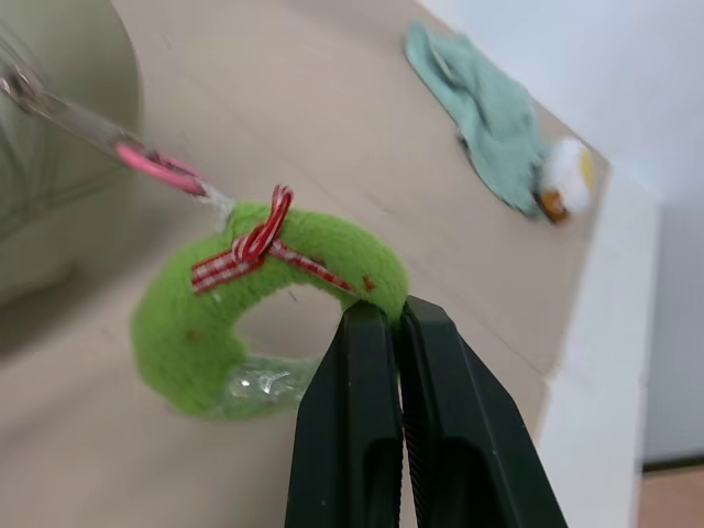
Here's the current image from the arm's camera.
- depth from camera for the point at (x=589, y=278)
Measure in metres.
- Around 0.427 m
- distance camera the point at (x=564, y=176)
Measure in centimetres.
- Around 43.0 cm
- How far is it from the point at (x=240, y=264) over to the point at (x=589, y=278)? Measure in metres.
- Around 0.430 m
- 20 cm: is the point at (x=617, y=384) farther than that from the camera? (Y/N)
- Y
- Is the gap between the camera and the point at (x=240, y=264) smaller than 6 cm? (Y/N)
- N
